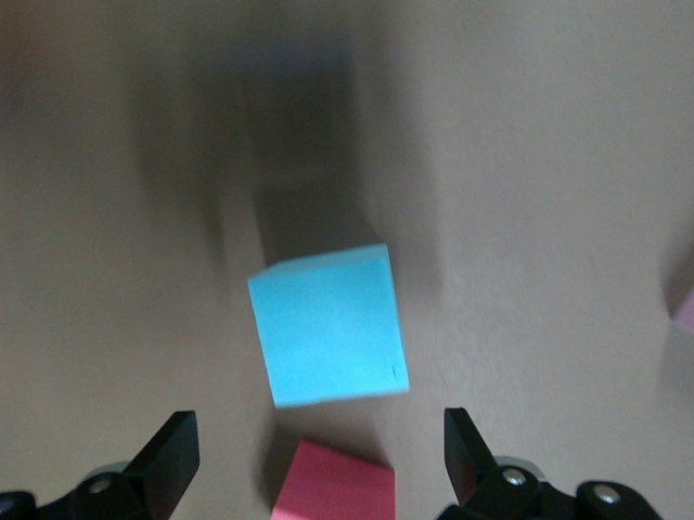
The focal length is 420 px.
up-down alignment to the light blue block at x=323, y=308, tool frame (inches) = up 1.5
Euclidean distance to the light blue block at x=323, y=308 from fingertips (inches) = 1.7
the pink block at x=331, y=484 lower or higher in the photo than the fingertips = lower
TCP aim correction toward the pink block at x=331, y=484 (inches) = right 0.1 / down 2.6
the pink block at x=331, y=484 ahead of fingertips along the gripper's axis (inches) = 2.0
